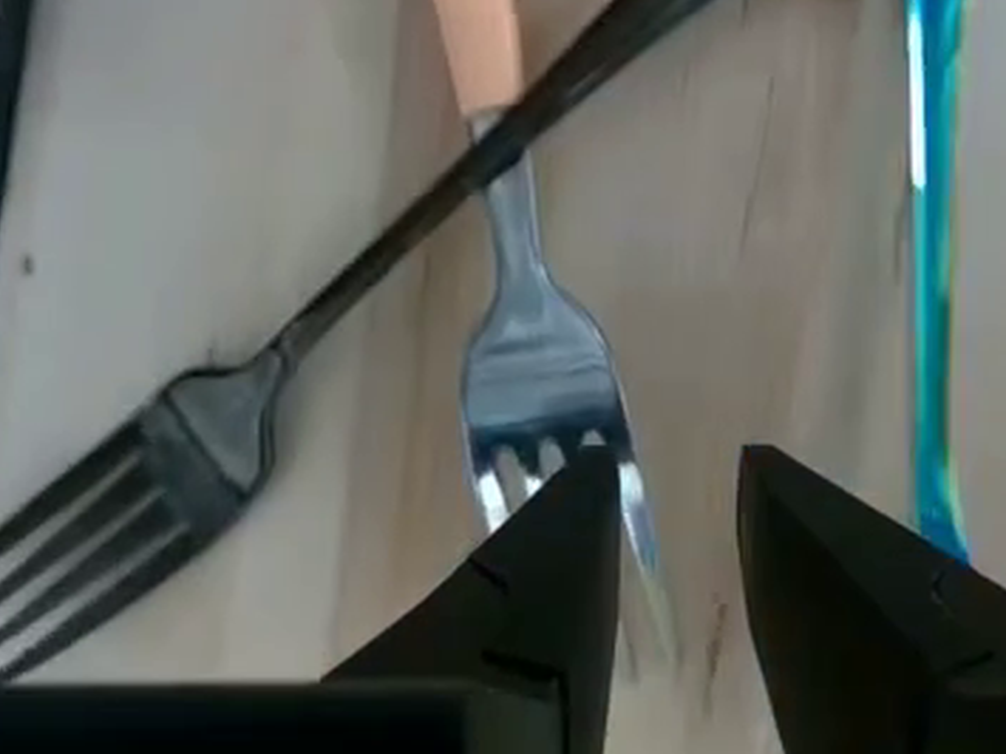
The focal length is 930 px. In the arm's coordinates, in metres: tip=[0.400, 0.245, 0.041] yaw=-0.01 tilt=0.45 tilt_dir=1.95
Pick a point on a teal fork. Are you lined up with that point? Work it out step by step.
Teal fork: pixel (933, 174)
Where the gripper would land: (720, 467)
Gap right in the picture ≈ 0.033 m
Gap up in the picture ≈ 0.044 m
Picture right, in the arm's axes = (cos(yaw), sin(yaw)) = (cos(-0.01), sin(-0.01)) = (1.000, -0.010)
Picture up, in the arm's axes = (-sin(yaw), cos(yaw)) = (0.010, 1.000)
Move = gap right × picture right + gap up × picture up = 0.033 × (1.000, -0.010) + 0.044 × (0.010, 1.000) = (0.033, 0.044) m
New position = tip + move = (0.400, 0.245) + (0.033, 0.044) = (0.433, 0.289) m
Distance to move = √(0.033² + 0.044²) = 0.055 m
Lined up (within 0.02 m)? 0.055 ≥ 0.02, so no
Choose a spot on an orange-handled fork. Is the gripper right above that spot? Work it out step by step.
Orange-handled fork: pixel (480, 89)
Where the gripper would land: (720, 467)
Gap right in the picture ≈ -0.037 m
Gap up in the picture ≈ 0.059 m
Picture right, in the arm's axes = (cos(yaw), sin(yaw)) = (cos(-0.01), sin(-0.01)) = (1.000, -0.010)
Picture up, in the arm's axes = (-sin(yaw), cos(yaw)) = (0.010, 1.000)
Move = gap right × picture right + gap up × picture up = -0.037 × (1.000, -0.010) + 0.059 × (0.010, 1.000) = (-0.036, 0.059) m
New position = tip + move = (0.400, 0.245) + (-0.036, 0.059) = (0.364, 0.304) m
Distance to move = √((-0.036)² + 0.059²) = 0.069 m
Lined up (within 0.02 m)? 0.069 ≥ 0.02, so no
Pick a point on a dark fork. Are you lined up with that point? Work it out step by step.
Dark fork: pixel (417, 231)
Where the gripper would land: (720, 467)
Gap right in the picture ≈ -0.048 m
Gap up in the picture ≈ 0.038 m
Picture right, in the arm's axes = (cos(yaw), sin(yaw)) = (cos(-0.01), sin(-0.01)) = (1.000, -0.010)
Picture up, in the arm's axes = (-sin(yaw), cos(yaw)) = (0.010, 1.000)
Move = gap right × picture right + gap up × picture up = -0.048 × (1.000, -0.010) + 0.038 × (0.010, 1.000) = (-0.048, 0.038) m
New position = tip + move = (0.400, 0.245) + (-0.048, 0.038) = (0.352, 0.283) m
Distance to move = √((-0.048)² + 0.038²) = 0.061 m
Lined up (within 0.02 m)? 0.061 ≥ 0.02, so no
